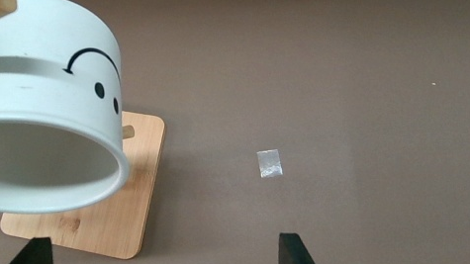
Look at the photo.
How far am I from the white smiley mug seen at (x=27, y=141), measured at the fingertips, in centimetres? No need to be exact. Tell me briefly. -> Roughly 11 cm.
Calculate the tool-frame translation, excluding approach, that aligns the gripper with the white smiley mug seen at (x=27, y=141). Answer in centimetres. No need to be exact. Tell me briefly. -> Go 8 cm to the left and 3 cm up.
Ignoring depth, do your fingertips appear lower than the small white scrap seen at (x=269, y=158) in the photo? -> Yes.
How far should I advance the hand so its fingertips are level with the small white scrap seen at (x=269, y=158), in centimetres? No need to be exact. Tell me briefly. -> 27 cm from the fingertips.
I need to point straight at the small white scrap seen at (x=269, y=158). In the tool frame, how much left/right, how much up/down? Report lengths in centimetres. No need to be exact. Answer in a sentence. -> It's 10 cm to the right and 3 cm down in the gripper's frame.
